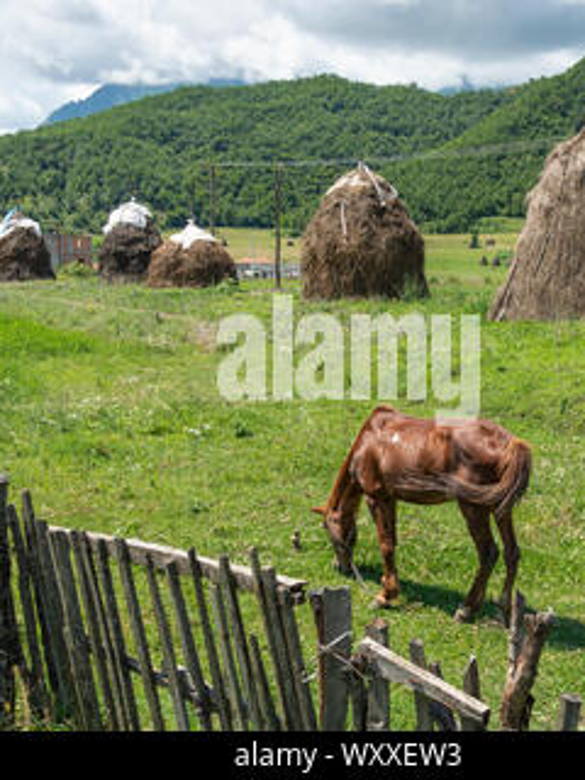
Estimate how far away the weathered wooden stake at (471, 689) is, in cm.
337.8
